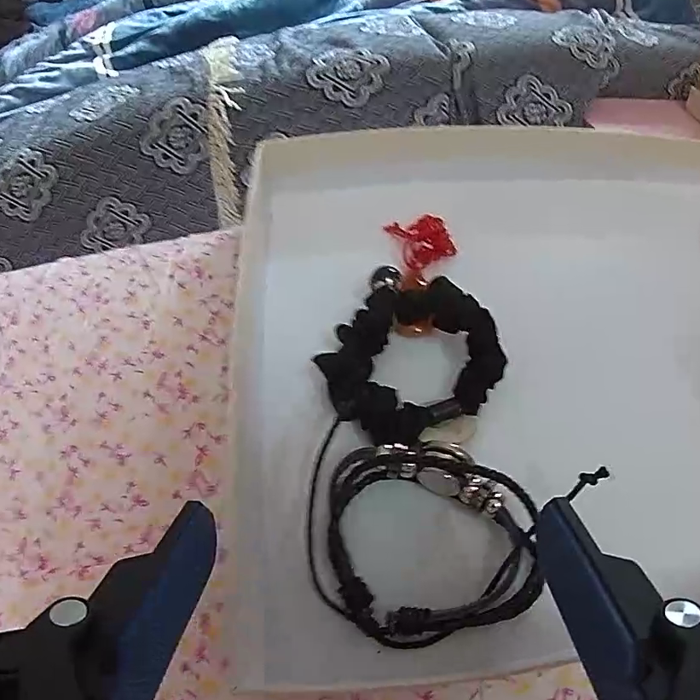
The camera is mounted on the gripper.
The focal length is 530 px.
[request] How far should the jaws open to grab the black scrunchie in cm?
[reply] ~6.5 cm
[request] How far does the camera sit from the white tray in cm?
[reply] ~20.0 cm
